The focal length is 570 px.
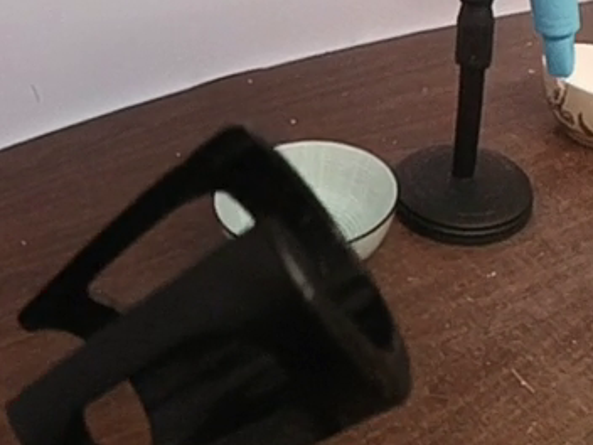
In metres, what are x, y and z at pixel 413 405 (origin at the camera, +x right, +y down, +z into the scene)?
(0.063, 0.096, 0.285)

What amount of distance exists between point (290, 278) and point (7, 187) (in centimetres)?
51.4

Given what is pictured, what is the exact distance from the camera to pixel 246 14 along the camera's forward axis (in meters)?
0.621

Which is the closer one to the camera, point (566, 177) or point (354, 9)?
point (566, 177)

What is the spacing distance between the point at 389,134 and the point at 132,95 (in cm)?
30.2

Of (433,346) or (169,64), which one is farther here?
(169,64)

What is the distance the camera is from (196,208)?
0.433 meters

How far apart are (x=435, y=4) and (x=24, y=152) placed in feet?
1.798

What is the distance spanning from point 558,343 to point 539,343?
0.040 ft

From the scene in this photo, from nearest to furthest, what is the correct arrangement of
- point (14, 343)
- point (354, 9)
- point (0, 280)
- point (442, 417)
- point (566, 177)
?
point (442, 417) → point (14, 343) → point (0, 280) → point (566, 177) → point (354, 9)

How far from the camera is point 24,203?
46.3cm

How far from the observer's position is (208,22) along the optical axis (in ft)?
1.995

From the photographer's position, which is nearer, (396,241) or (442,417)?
(442,417)

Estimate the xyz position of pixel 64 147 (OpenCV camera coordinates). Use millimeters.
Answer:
(-232, -76, 535)

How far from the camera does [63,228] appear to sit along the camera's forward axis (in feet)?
1.407

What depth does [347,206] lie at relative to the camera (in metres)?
0.381

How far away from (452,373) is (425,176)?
160 mm

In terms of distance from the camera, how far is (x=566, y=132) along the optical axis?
0.472 metres

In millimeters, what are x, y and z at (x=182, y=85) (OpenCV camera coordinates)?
(-131, -160, 638)

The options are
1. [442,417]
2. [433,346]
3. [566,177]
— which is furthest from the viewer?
[566,177]

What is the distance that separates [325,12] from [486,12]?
372 millimetres

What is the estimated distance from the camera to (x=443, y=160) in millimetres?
422

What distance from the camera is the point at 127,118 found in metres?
0.568
